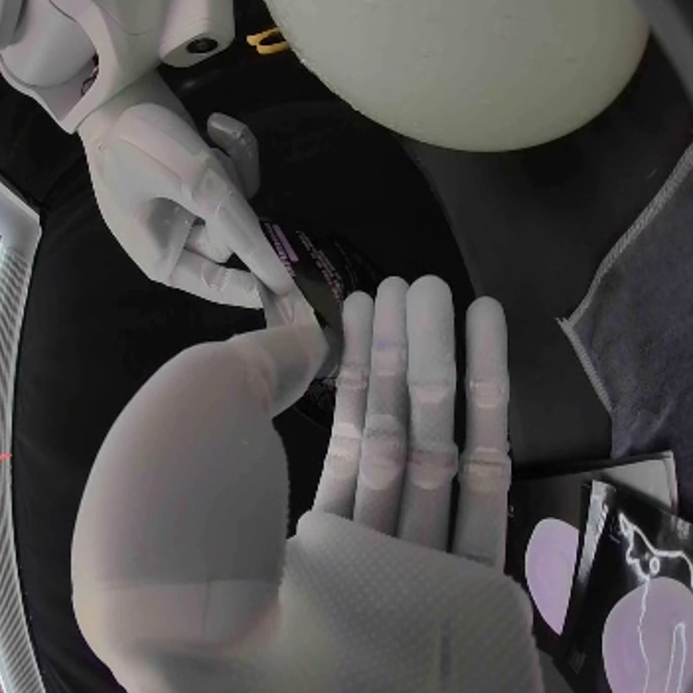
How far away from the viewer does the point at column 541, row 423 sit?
20.2 cm
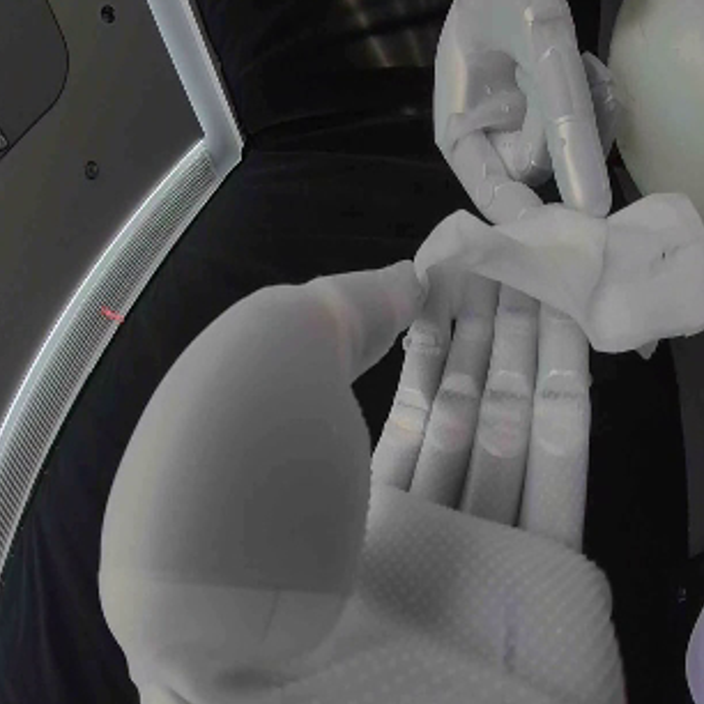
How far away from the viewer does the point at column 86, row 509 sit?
67.7 cm
